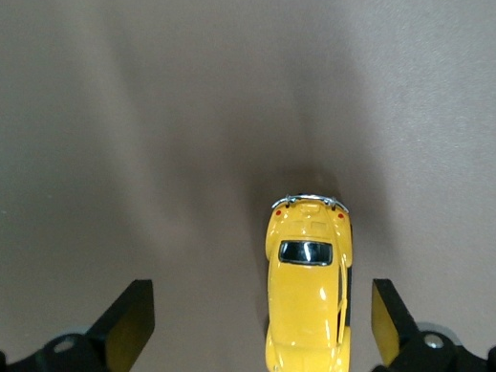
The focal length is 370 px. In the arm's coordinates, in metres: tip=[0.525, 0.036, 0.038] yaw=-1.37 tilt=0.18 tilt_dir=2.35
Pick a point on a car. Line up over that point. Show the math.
Car: pixel (308, 295)
Spot straight below the gripper: (271, 265)
Gap right in the image ≈ 0.019 m
Gap up in the image ≈ -0.012 m
Image right, in the arm's axes = (cos(yaw), sin(yaw)) = (cos(-1.37), sin(-1.37)) = (0.199, -0.980)
Image up, in the arm's axes = (-sin(yaw), cos(yaw)) = (0.980, 0.199)
Move = gap right * image right + gap up * image up = 0.019 * (0.199, -0.980) + (-0.012) * (0.980, 0.199) = (-0.008, -0.021) m
New position = tip + move = (0.525, 0.036) + (-0.008, -0.021) = (0.517, 0.015) m
Length of the move = sqrt((-0.008)^2 + (-0.021)^2) = 0.022 m
Lined up before moving (within 0.02 m)? 0.022 >= 0.02, so no
